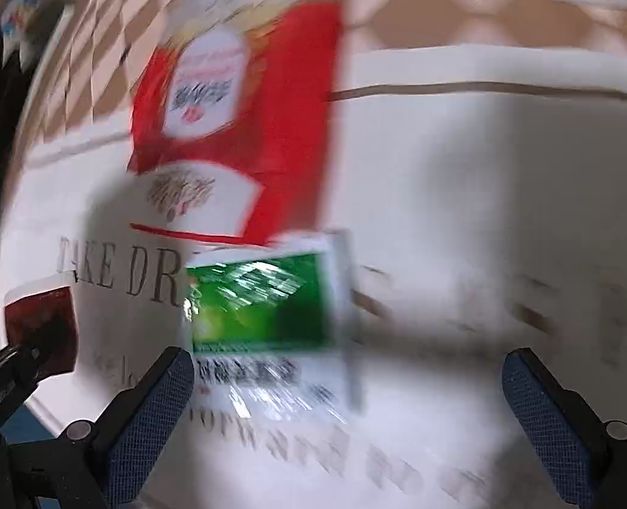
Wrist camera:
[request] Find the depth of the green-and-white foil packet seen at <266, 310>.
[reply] Around 13.6 cm.
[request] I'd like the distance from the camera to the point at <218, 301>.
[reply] About 14.6 cm.
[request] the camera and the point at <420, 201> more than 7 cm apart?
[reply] yep
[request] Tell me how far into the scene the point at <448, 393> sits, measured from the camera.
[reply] It's 10.4 cm away.
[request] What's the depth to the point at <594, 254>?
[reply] Depth: 9.0 cm.
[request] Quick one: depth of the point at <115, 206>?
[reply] Somewhere near 19.3 cm.
